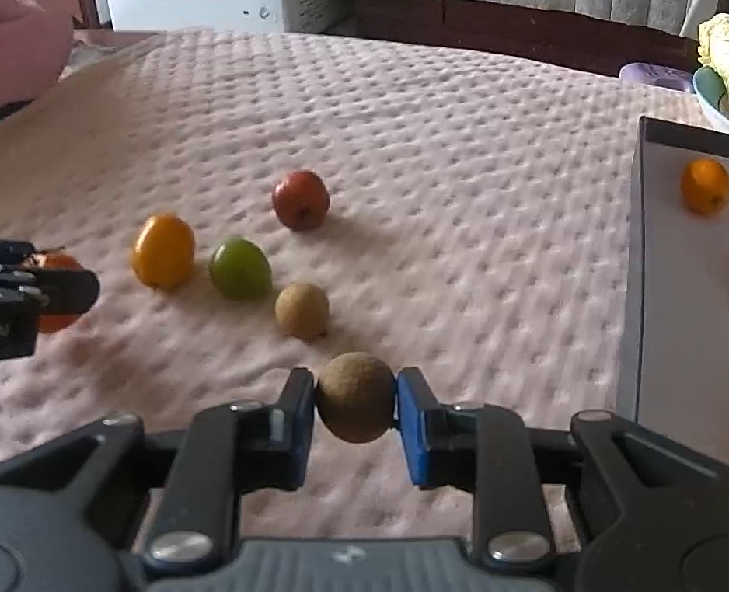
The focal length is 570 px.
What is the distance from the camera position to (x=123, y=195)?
348 mm

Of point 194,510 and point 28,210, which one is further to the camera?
point 28,210

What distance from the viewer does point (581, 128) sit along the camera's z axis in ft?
1.28

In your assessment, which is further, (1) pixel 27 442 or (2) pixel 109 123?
(2) pixel 109 123

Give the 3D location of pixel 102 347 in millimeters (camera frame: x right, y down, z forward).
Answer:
(-121, 26, 249)

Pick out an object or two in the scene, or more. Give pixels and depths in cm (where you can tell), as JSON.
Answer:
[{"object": "small brown fruit", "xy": [354, 407], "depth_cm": 13.5}, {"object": "plate", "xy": [711, 102]}, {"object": "small orange", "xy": [704, 186], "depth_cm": 28.4}, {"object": "grey box", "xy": [692, 306], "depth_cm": 24.7}]

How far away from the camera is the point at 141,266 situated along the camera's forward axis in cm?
26.5

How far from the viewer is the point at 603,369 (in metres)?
0.23

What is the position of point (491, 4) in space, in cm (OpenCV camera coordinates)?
(40.0, -89.4, 159.1)

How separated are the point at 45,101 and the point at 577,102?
1.550ft

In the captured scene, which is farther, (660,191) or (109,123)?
(109,123)

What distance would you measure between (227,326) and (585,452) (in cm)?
20.0

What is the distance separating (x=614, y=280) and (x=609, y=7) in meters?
1.55

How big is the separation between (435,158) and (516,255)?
10.3cm

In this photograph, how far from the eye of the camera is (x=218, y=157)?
0.38 m

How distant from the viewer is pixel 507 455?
8.2 cm

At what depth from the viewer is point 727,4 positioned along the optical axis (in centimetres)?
148.5

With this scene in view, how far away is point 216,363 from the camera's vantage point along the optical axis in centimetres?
24.2
